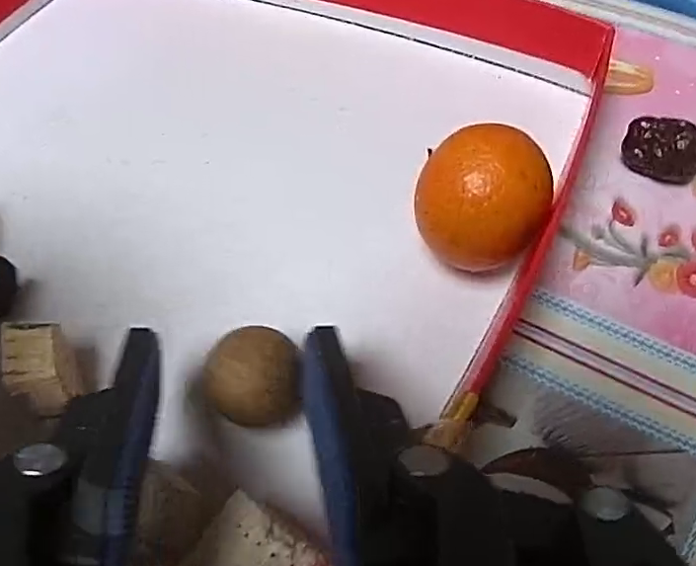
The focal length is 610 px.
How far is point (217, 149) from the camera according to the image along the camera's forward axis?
18.3 cm

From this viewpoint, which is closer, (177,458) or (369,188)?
(177,458)

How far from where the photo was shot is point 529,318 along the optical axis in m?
0.150

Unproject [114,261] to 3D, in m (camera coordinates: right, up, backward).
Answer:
(-0.066, 0.005, -0.163)

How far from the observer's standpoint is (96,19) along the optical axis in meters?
0.237

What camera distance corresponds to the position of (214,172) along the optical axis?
0.178 meters

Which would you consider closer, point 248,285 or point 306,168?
point 248,285

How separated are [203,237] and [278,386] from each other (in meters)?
0.059

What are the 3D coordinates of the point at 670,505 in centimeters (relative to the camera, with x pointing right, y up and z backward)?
(7.5, -5.2, -11.7)

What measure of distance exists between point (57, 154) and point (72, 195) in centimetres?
2.3

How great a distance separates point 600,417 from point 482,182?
62 mm

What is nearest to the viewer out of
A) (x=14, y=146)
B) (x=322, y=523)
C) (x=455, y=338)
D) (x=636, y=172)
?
(x=322, y=523)

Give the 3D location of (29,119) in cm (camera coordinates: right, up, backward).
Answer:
(-12.1, 6.1, -20.3)

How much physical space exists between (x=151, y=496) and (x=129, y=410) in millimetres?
28

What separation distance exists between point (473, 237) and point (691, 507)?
0.083m

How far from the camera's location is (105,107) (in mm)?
201

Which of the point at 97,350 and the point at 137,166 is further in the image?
the point at 137,166

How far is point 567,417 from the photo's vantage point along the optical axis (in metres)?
0.134

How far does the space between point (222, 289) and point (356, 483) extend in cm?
8.5

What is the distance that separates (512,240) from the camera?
0.436ft

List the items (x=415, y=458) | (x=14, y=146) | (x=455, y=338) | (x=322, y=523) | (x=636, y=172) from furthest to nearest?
(x=14, y=146), (x=636, y=172), (x=455, y=338), (x=322, y=523), (x=415, y=458)

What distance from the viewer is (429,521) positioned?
76 millimetres

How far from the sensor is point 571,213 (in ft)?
0.542
